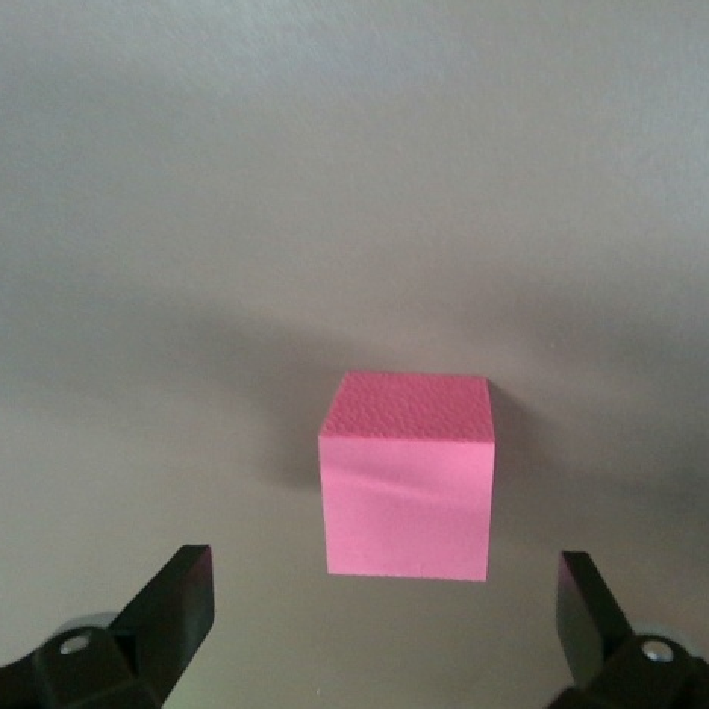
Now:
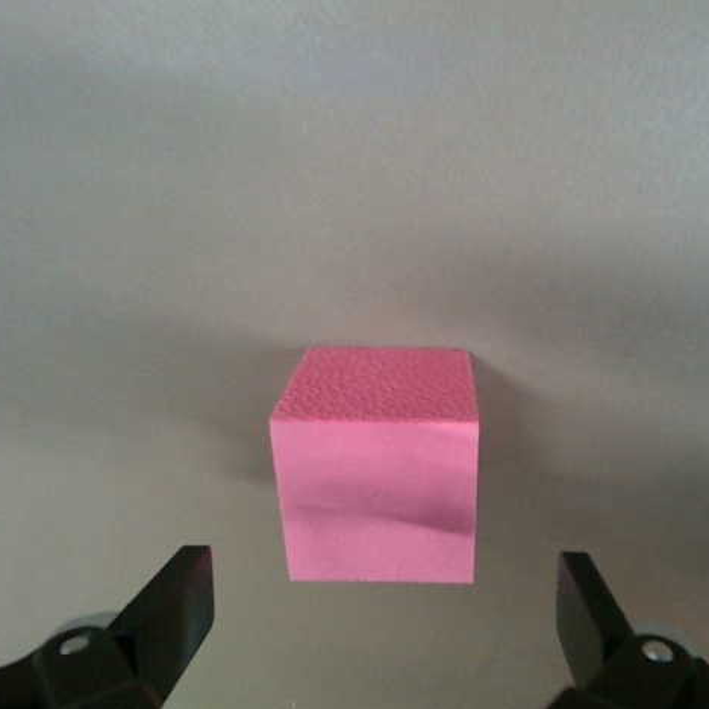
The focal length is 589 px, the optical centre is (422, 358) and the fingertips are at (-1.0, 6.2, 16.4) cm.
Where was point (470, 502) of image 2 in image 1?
[485, 511]
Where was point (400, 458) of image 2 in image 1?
[427, 472]
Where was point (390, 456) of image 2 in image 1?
[418, 470]
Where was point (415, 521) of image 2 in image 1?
[437, 527]
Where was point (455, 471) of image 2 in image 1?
[473, 485]
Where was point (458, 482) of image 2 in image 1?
[475, 494]
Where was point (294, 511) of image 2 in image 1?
[335, 515]
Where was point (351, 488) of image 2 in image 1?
[384, 497]
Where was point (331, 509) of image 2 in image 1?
[366, 514]
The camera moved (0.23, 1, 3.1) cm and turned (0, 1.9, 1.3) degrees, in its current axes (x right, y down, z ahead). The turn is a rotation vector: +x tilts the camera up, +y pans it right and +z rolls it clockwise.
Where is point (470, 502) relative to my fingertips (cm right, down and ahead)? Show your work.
Same point in image 1: (485, 511)
Lens distortion: small
With the camera's turn undone = (485, 511) rotated by (0, -1.9, -1.3) degrees = (469, 509)
Parallax in y = 509 − 502 = 7 px, too small to triangulate
Estimated depth ≈ 17.7 cm
Right of the camera = (x − centre x) × depth / focal length = (470 − 422) × 17.7 / 589 = 1.4 cm
Down from the camera = (y − centre y) × depth / focal length = (502 − 358) × 17.7 / 589 = 4.3 cm
From the fingertips = (right, down, depth) − fingertips = (1.4, 4.3, 17.7) − (-1.0, 6.2, 16.4) = (2.4, -1.9, 1.3) cm
Is that point where the fingertips would close? maybe
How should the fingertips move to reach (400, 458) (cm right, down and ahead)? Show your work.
Same point in image 1: (427, 472)
Lens distortion: small
With the camera's turn undone = (427, 472) rotated by (0, -1.9, -1.3) degrees = (410, 472)
Parallax in y = 472 − 458 = 14 px
Pixels from centre = 472 − 358 = 114 px
Depth = (focal length × move down − pixels from centre × move ahead) / parallax = (589 × 1 − 114 × 3.1) / 14 = (589 − 353.4) / 14 = 235.6 / 14 = 16.8 cm
Right of the camera = (x − centre x) × depth / focal length = (400 − 422) × 16.8 / 589 = -0.6 cm
Down from the camera = (y − centre y) × depth / focal length = (458 − 358) × 16.8 / 589 = 2.9 cm
From the fingertips = (right, down, depth) − fingertips = (-0.6, 2.9, 16.8) − (-1.0, 6.2, 16.4) = (0.4, -3.3, 0.4) cm
Is that point where the fingertips would close? no
